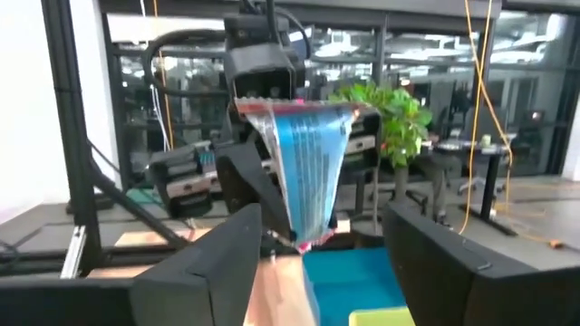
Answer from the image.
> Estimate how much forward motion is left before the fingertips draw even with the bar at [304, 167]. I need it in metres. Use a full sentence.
The fingertips would draw even with the bar at [304, 167] after a forward move of 0.02 m.
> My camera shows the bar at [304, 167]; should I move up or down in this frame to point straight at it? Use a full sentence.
Judging by the wrist camera, the tool tip reaches alignment with the bar at [304, 167] by moving up.
